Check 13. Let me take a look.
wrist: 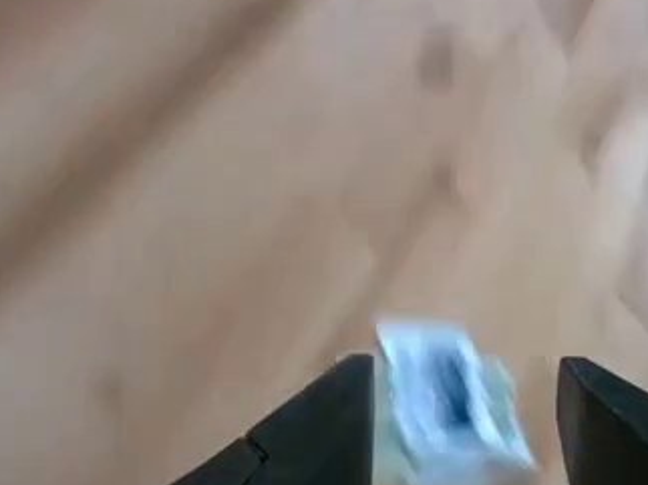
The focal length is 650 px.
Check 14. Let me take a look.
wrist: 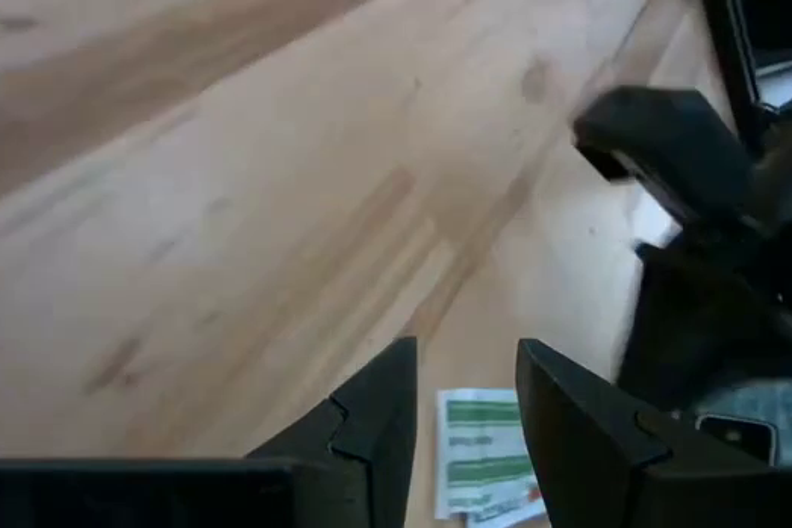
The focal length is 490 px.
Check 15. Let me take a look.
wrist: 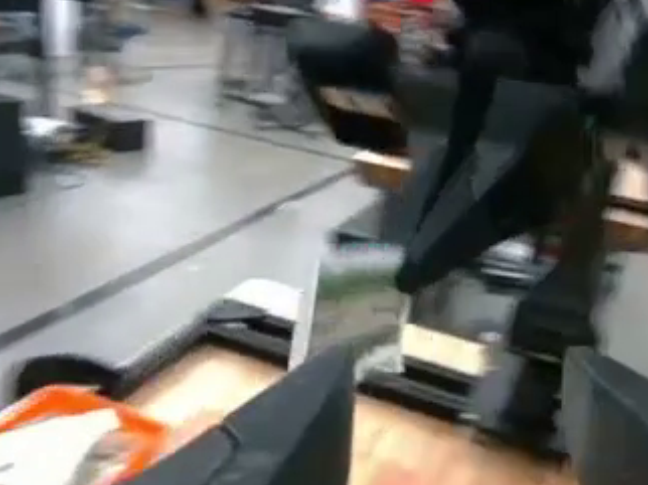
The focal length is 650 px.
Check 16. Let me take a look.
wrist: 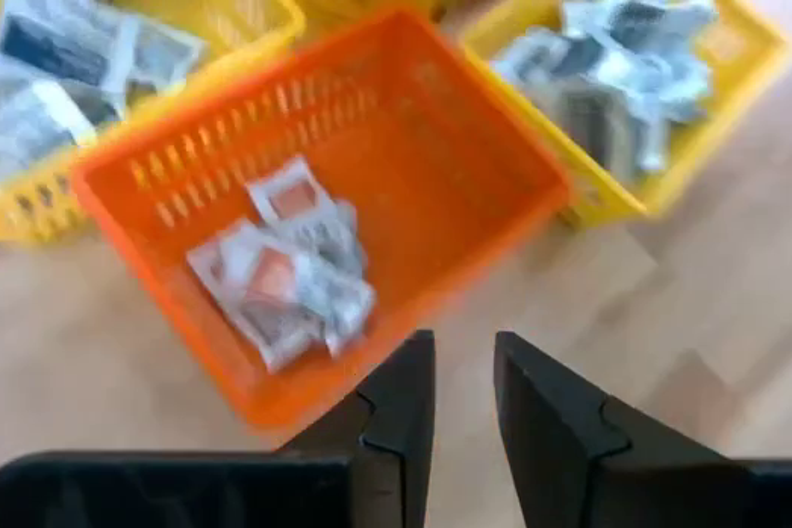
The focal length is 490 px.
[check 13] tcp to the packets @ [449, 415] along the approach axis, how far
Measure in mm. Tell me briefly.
129 mm along the approach axis.
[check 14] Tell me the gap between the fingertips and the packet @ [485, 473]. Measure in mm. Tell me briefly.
Estimated at 86 mm.
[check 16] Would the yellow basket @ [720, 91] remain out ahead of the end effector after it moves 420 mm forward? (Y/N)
N
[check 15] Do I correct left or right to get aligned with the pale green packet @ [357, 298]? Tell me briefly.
Hmm, left.
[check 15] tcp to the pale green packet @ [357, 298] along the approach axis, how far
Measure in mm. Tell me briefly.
Around 89 mm to go.
